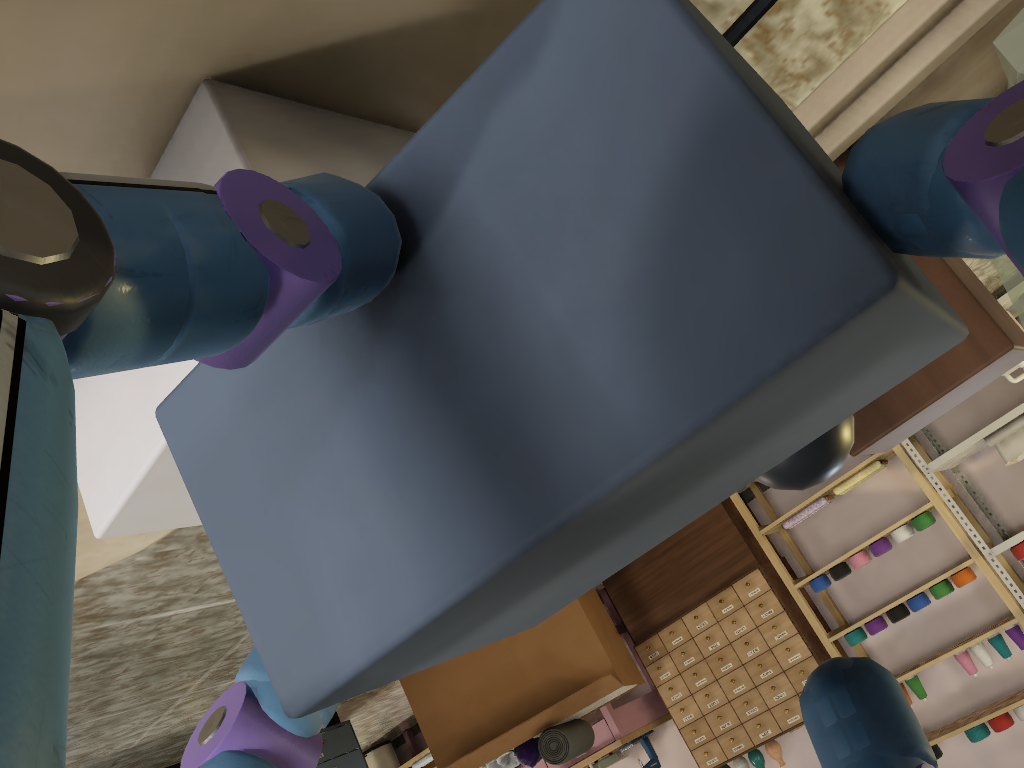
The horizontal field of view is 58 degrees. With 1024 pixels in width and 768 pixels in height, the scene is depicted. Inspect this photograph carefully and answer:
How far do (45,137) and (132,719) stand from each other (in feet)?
11.91

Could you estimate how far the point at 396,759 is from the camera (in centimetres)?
693.6

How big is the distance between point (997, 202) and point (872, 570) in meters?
5.09

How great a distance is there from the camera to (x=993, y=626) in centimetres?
426.6

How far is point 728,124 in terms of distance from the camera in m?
0.13

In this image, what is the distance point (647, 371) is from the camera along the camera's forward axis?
0.433 ft

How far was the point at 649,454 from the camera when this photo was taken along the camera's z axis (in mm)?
132

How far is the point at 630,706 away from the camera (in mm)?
5262

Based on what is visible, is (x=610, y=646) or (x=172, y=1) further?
(x=610, y=646)

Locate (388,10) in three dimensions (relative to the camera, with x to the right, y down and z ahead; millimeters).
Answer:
(-36, -109, 269)

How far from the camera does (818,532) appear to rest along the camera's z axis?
4951mm

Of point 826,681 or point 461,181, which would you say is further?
point 826,681

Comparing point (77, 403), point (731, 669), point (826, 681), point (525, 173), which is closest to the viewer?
point (525, 173)

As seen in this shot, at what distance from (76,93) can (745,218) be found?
197mm

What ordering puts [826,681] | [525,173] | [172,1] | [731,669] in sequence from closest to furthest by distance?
1. [525,173]
2. [826,681]
3. [172,1]
4. [731,669]

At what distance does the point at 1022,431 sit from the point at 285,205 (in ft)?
14.70

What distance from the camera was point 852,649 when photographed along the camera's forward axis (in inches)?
190.16

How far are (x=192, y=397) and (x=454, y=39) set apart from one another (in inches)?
6.34

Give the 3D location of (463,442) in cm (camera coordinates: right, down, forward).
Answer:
(-0.8, 0.9, 14.8)

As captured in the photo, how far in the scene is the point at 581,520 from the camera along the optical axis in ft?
0.47

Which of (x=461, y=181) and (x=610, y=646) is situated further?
(x=610, y=646)

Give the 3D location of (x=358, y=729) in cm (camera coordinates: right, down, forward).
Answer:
(-99.3, 223.5, 594.4)
